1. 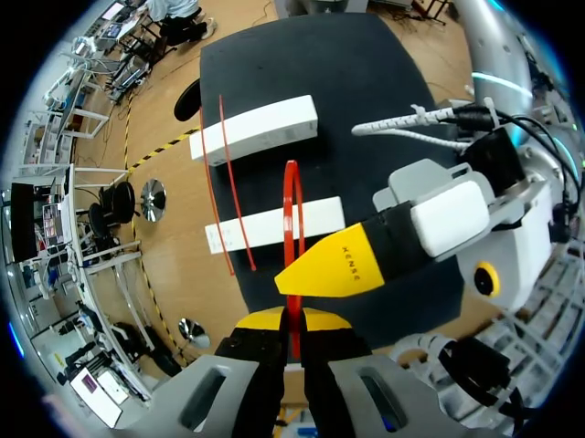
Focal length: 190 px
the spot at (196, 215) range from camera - 1.32 m
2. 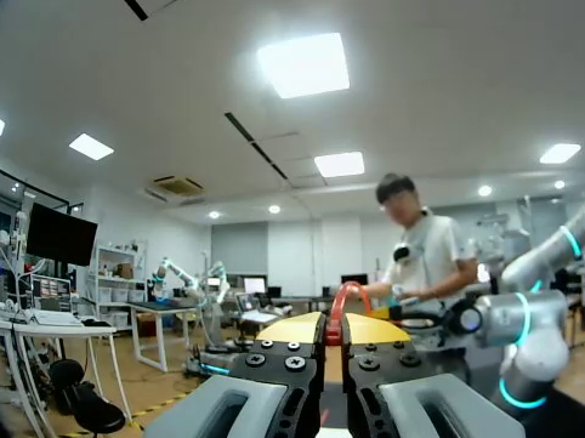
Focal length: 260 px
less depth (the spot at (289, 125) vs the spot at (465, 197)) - the spot at (289, 125)
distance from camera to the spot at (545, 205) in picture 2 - 3.83 m
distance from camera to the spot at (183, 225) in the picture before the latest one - 1.34 m
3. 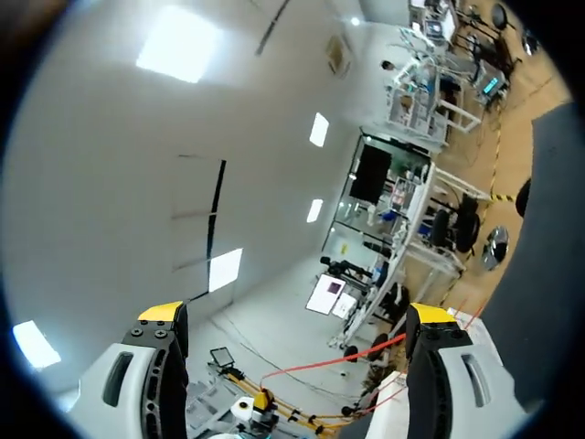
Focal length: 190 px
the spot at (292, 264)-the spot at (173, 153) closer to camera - the spot at (173, 153)
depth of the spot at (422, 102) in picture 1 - 0.39 m
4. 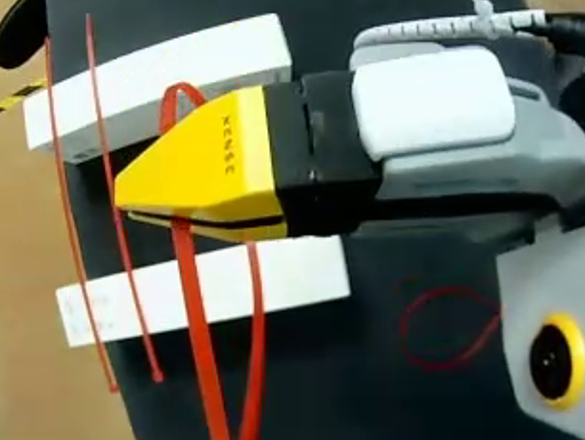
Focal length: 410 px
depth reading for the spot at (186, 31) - 0.47 m
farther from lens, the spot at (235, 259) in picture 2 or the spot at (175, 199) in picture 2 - the spot at (235, 259) in picture 2
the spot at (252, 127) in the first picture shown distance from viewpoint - 0.34 m
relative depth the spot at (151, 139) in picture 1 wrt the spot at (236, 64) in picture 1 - 0.86 m
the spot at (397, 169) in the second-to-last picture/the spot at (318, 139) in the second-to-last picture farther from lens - the spot at (397, 169) in the second-to-last picture
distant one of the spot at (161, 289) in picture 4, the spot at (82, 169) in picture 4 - the spot at (82, 169) in picture 4
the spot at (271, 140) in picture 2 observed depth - 2.80 m
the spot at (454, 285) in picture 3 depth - 1.39 m
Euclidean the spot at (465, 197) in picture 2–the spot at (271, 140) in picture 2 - 3.96 m
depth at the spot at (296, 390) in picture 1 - 1.39 m
